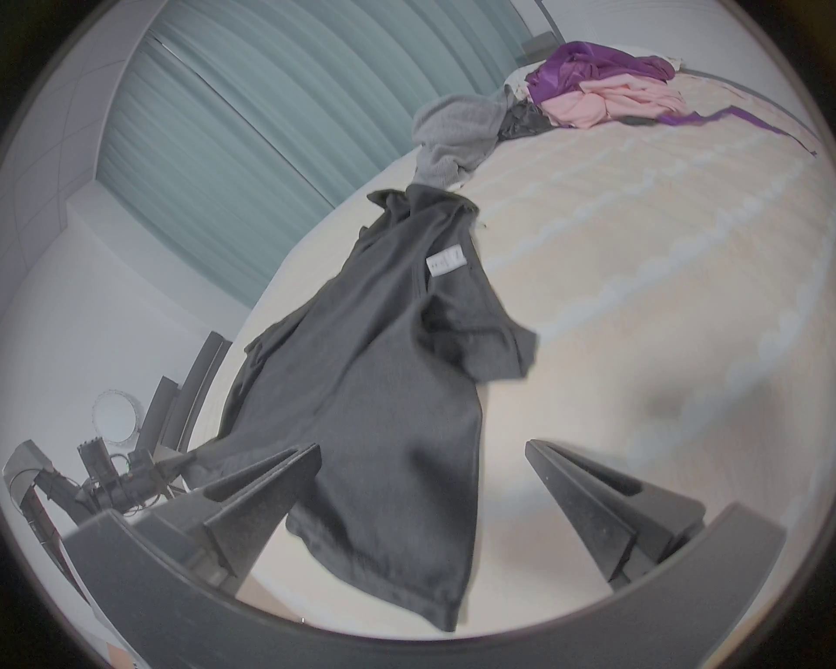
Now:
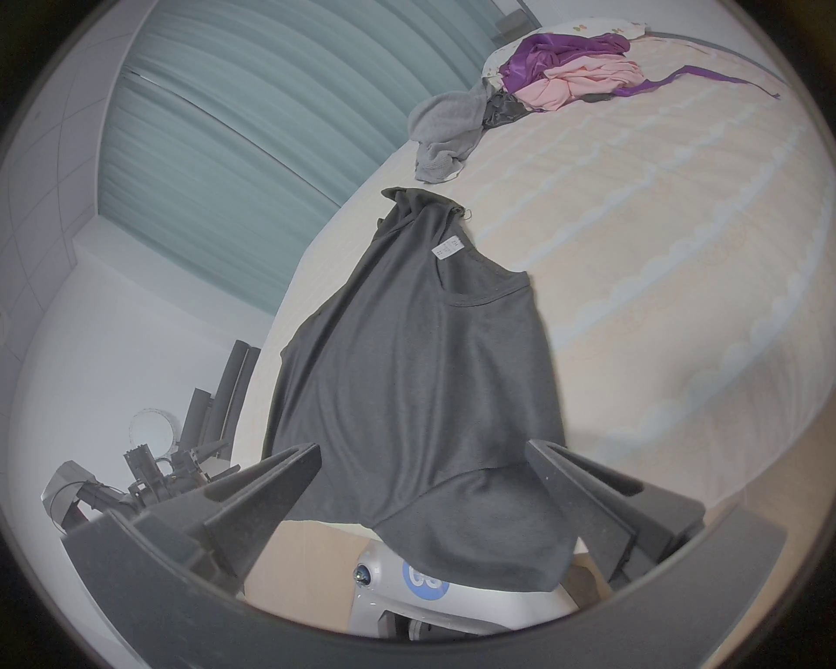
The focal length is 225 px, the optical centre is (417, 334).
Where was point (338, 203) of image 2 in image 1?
[333, 204]
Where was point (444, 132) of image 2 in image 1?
[453, 135]
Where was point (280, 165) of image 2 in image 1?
[280, 156]
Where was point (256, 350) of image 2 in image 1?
[228, 344]
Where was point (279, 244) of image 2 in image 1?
[268, 238]
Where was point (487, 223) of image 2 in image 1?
[496, 254]
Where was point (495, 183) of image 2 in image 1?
[510, 201]
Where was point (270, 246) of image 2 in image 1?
[258, 239]
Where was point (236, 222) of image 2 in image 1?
[227, 209]
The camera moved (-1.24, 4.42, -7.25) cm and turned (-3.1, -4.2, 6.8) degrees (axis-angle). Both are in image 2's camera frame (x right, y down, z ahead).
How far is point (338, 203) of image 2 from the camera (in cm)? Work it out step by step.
Same point in image 1: (333, 204)
Lens distortion: too large to triangulate
Depth ≈ 149.0 cm
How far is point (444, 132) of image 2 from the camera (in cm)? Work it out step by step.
Same point in image 1: (453, 135)
Lens distortion: too large to triangulate
Depth ≈ 33.0 cm
